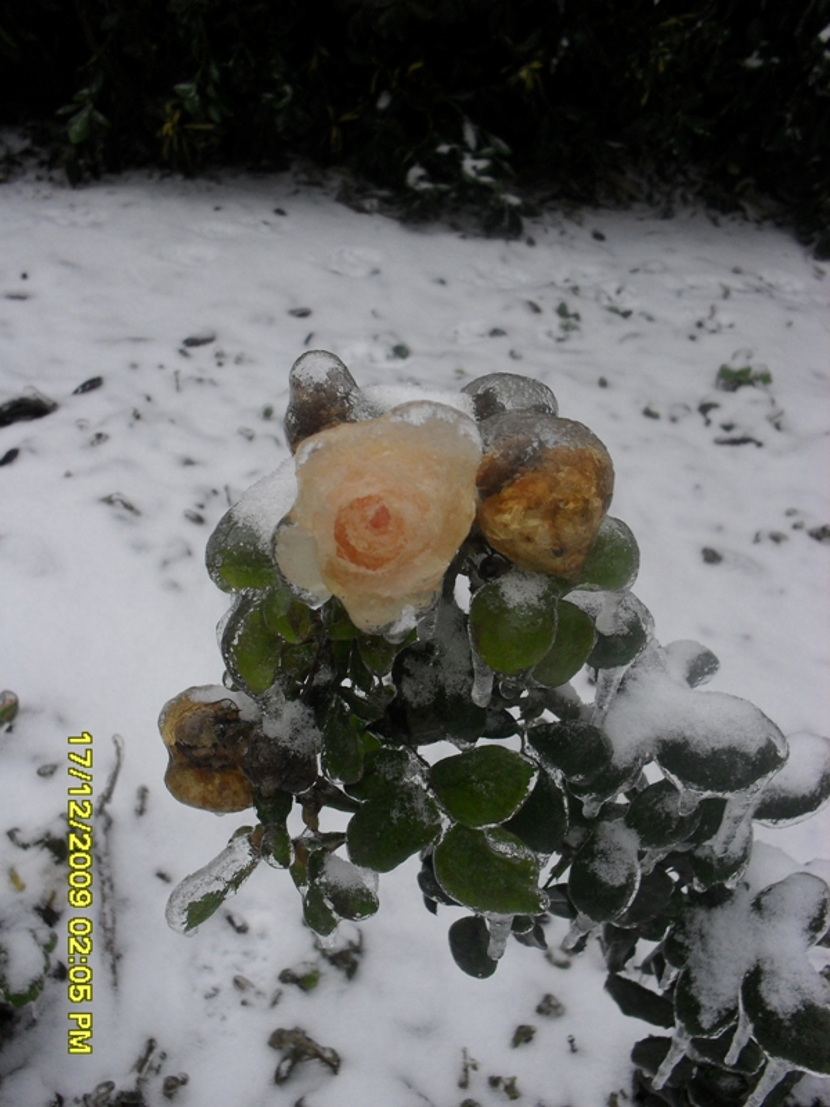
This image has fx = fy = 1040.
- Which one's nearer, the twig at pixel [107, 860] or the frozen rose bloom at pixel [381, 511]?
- The frozen rose bloom.
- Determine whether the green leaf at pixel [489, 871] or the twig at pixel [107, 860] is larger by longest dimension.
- The twig.
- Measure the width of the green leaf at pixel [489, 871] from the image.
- 1.1 in.
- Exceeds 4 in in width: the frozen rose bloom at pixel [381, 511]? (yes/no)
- No.
